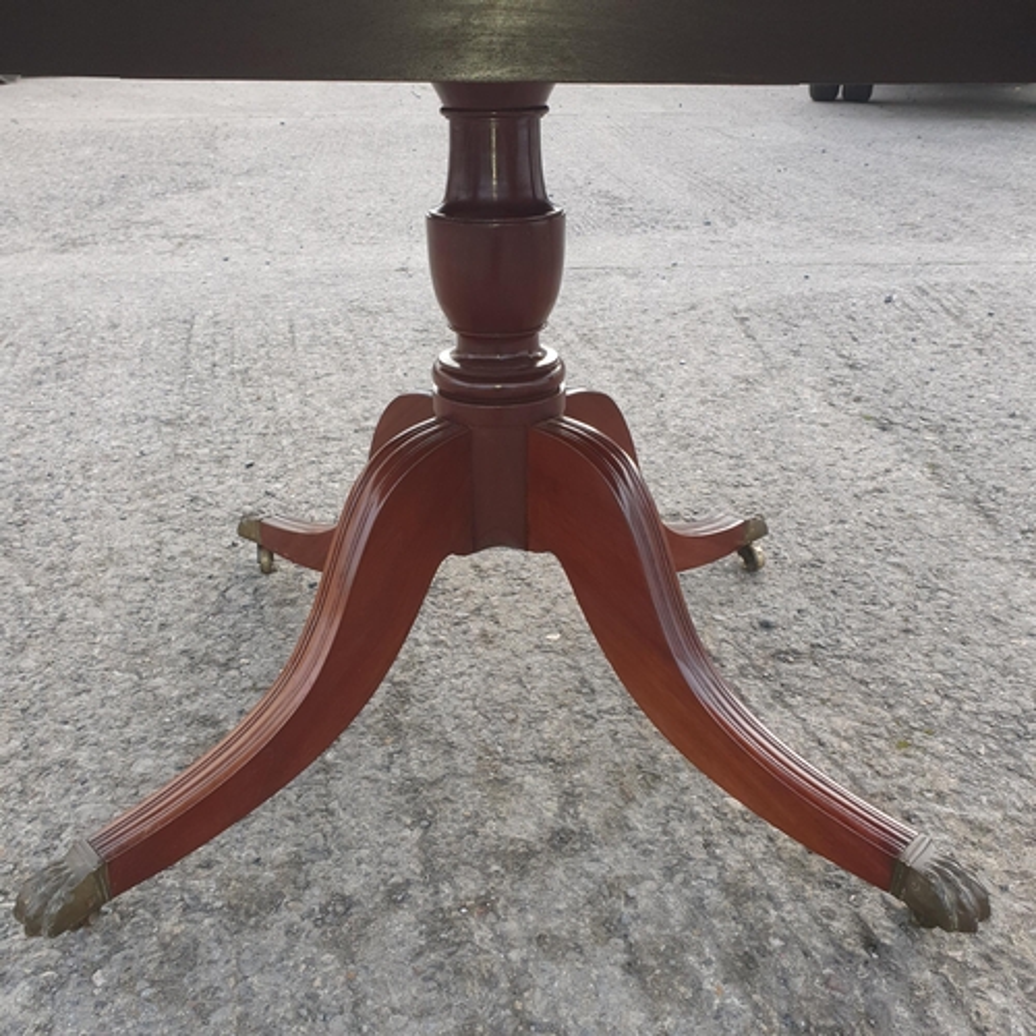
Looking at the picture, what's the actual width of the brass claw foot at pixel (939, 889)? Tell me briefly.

Something like 0.2 feet.

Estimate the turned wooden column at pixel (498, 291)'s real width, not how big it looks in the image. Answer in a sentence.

I'd say 0.3 feet.

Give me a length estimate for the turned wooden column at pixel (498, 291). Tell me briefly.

Looks like 1.3 feet.

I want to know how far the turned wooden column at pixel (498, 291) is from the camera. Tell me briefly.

About 4.7 feet from the camera.

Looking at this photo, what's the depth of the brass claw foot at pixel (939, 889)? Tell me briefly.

4.3 feet, roughly.

